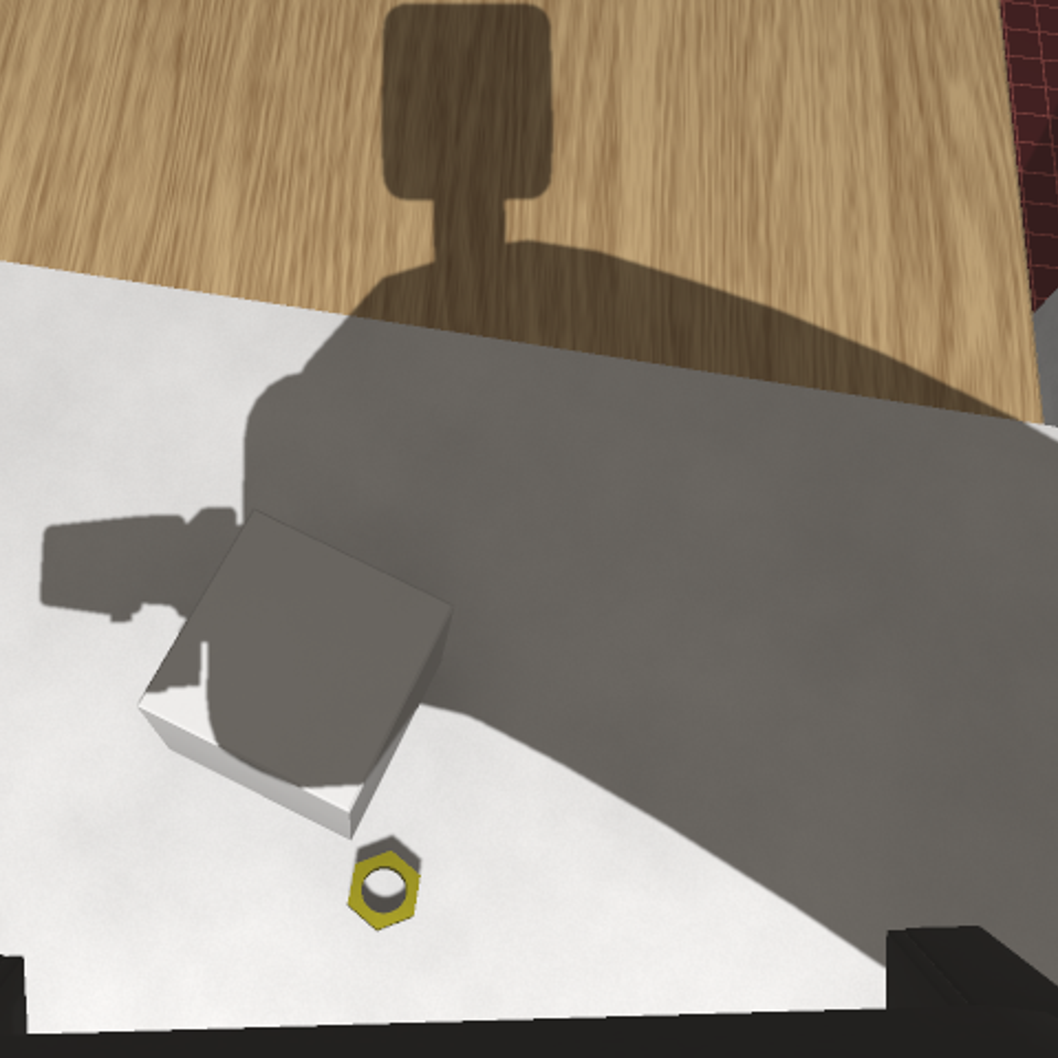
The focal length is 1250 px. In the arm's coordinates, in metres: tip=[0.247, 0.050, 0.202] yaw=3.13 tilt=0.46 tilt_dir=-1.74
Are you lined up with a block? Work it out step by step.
Block: pixel (298, 673)
Spot straight below the gripper: (406, 992)
Gap right in the picture ≈ -0.025 m
Gap up in the picture ≈ 0.065 m
Picture right, in the arm's axes = (cos(yaw), sin(yaw)) = (cos(3.13), sin(3.13)) = (-1.000, 0.012)
Picture up, in the arm's axes = (-sin(yaw), cos(yaw)) = (-0.012, -1.000)
Move = gap right × picture right + gap up × picture up = -0.025 × (-1.000, 0.012) + 0.065 × (-0.012, -1.000) = (0.024, -0.065) m
Goal = tip + move = (0.247, 0.050) + (0.024, -0.065) = (0.271, -0.015) m
Distance to move = √(0.024² + (-0.065)²) = 0.069 m
Lined up (within 0.02 m)? 0.069 ≥ 0.02, so no
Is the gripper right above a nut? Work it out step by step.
Nut: pixel (380, 865)
Spot straight below the gripper: (406, 992)
Gap right in the picture ≈ -0.006 m
Gap up in the picture ≈ 0.029 m
Picture right, in the arm's axes = (cos(yaw), sin(yaw)) = (cos(3.13), sin(3.13)) = (-1.000, 0.012)
Picture up, in the arm's axes = (-sin(yaw), cos(yaw)) = (-0.012, -1.000)
Move = gap right × picture right + gap up × picture up = -0.006 × (-1.000, 0.012) + 0.029 × (-0.012, -1.000) = (0.006, -0.029) m
Goal = tip + move = (0.247, 0.050) + (0.006, -0.029) = (0.253, 0.021) m
Distance to move = √(0.006² + (-0.029)²) = 0.030 m
Lined up (within 0.02 m)? 0.030 ≥ 0.02, so no
